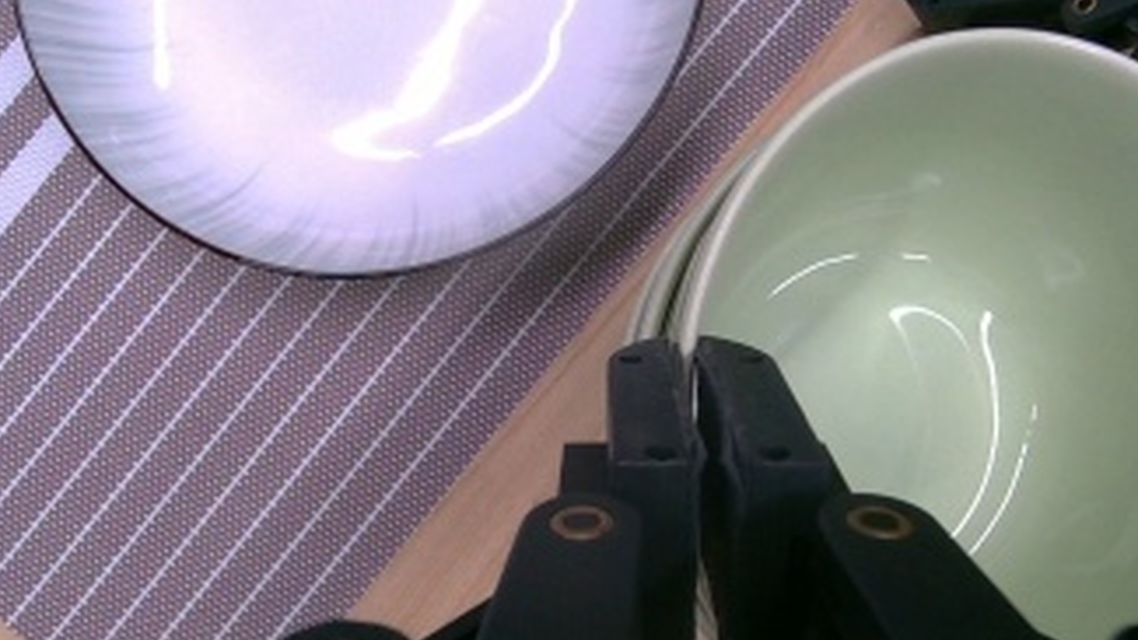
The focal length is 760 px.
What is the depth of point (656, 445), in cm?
8.2
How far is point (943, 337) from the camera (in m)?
0.192
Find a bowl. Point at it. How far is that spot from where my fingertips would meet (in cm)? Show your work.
Where the fingertips would meet: pixel (676, 413), depth ≈ 11.4 cm
Bowl: pixel (341, 99), depth ≈ 21.8 cm
Ahead = object depth − fingertip depth = 21.8 − 11.4 = 10.4 cm
Right of the fingertips ≈ -8.7 cm
Down from the fingertips ≈ -8.3 cm
Straight-line distance = √(ahead² + right² + down²) = √(10.4² + (-8.7)² + (-8.3)²) = 15.9 cm
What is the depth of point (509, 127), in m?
0.215
